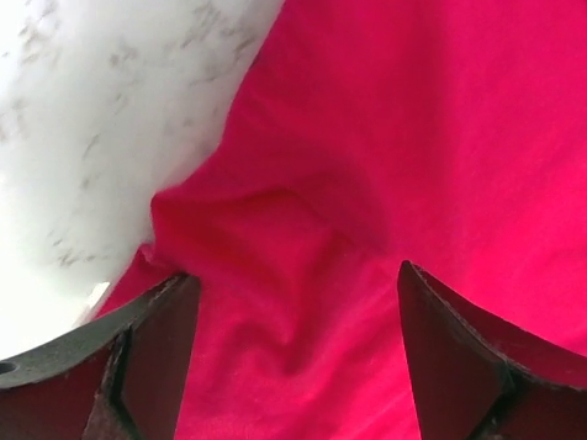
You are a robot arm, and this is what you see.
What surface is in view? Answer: A white, grey-speckled surface
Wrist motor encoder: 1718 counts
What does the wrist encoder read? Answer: 1718 counts
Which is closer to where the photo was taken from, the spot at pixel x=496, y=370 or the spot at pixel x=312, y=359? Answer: Looks like the spot at pixel x=496, y=370.
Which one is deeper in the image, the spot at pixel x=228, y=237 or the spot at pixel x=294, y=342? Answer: I think the spot at pixel x=294, y=342.
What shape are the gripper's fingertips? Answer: They are narrow and taper to blunt, rounded tips.
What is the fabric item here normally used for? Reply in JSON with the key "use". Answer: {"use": "wiping or covering things"}
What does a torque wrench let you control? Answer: How tightly a fastener is turned
